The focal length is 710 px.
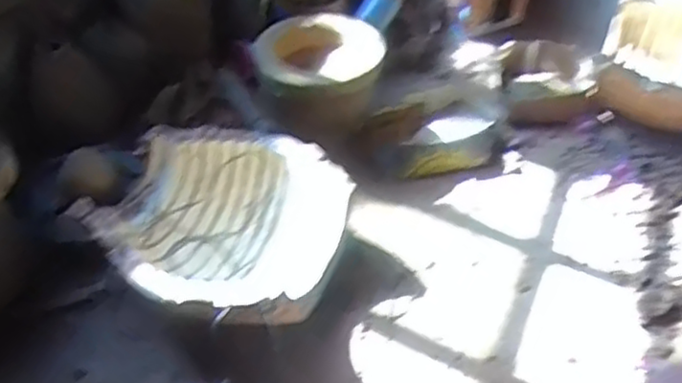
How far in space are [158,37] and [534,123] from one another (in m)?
0.71

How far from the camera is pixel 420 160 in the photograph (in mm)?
1247

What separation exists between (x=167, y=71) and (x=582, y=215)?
76.5cm

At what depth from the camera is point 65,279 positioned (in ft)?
3.41

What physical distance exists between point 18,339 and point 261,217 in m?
0.39

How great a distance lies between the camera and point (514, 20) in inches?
60.90

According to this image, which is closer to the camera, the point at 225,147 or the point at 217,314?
the point at 217,314

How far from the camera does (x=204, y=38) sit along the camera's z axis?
134.5cm

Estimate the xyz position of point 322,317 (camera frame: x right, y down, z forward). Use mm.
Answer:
(-27, 181, 1023)

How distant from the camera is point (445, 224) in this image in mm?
1169

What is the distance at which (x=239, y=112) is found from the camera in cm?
134.7

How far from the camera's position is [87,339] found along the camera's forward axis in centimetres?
103.1

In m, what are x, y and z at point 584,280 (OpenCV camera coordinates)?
(0.369, 0.134, 1.079)

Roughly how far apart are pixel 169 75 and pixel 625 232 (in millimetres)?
826

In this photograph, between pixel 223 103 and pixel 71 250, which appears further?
pixel 223 103

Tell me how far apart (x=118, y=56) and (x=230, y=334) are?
0.58 m

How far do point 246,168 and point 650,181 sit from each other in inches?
26.12

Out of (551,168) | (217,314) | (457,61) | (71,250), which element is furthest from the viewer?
(457,61)

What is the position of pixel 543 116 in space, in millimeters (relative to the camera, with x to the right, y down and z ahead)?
(384, -142, 1351)

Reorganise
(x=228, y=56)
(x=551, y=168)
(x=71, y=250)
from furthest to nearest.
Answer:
(x=228, y=56) > (x=551, y=168) > (x=71, y=250)

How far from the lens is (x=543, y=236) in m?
1.15

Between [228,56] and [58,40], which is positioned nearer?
[58,40]

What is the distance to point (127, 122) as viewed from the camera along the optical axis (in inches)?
49.48
